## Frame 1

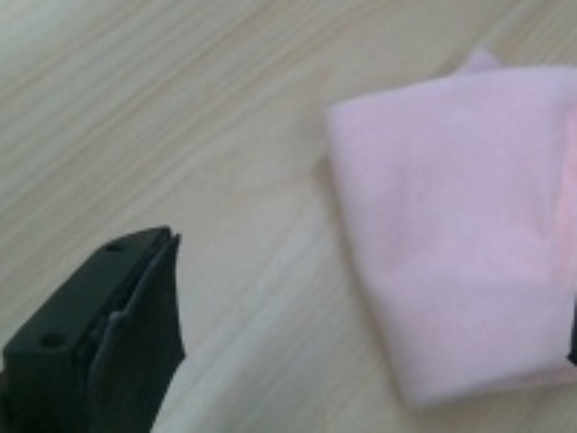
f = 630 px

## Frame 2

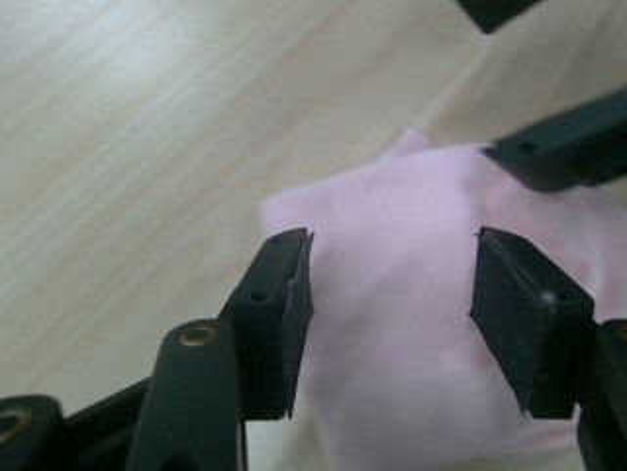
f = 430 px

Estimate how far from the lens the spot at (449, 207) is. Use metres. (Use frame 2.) 0.134
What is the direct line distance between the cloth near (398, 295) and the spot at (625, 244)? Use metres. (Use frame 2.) 0.079
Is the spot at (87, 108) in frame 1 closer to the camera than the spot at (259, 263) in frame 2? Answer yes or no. no
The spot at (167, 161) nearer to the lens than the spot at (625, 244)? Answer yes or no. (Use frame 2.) no
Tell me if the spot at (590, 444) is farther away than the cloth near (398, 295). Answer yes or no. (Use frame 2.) no
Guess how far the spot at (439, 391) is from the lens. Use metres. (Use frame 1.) 0.149
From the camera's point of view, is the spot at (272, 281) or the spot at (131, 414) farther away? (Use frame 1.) spot at (272, 281)
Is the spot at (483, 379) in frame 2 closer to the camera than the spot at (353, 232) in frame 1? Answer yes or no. yes
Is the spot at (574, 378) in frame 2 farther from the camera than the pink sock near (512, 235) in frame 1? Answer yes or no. no
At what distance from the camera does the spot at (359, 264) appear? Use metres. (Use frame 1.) 0.165
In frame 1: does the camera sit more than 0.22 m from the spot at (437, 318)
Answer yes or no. no
